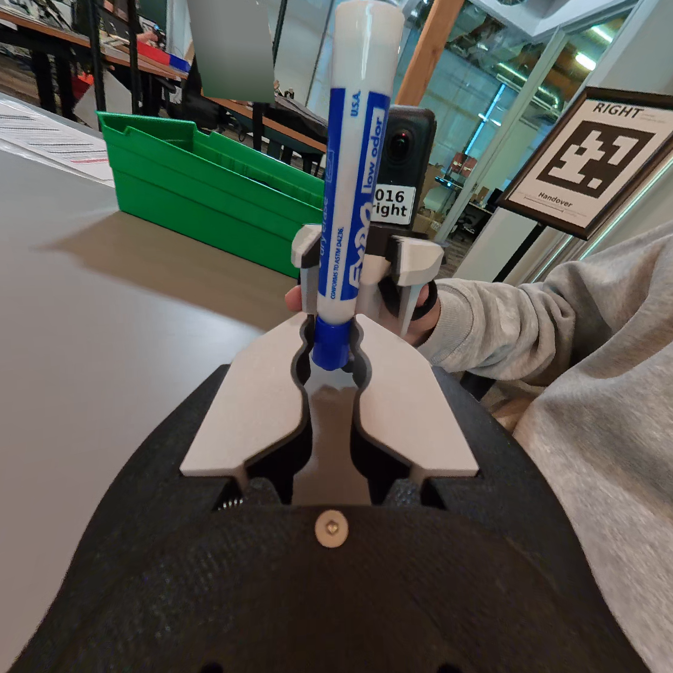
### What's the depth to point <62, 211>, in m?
0.316

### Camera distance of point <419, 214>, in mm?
4242

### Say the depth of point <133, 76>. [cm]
106.4

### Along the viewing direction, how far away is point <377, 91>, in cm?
7.8

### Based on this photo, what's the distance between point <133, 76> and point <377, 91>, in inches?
61.2

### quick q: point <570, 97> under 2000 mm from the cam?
No

